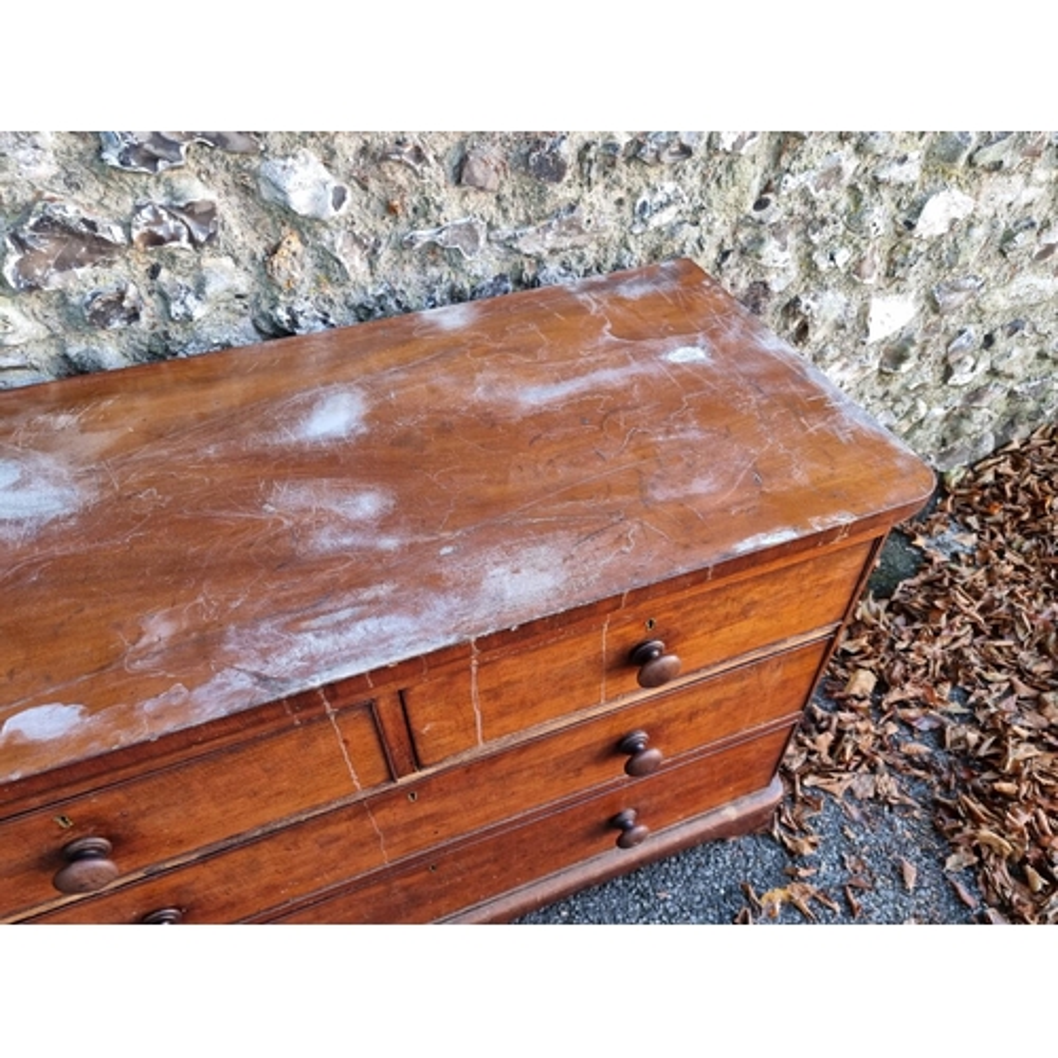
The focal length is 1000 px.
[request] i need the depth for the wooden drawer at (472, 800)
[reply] Roughly 1.002 meters.
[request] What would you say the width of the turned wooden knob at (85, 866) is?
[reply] Roughly 0.053 meters.
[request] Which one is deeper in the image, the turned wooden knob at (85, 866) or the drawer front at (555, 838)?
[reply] The drawer front.
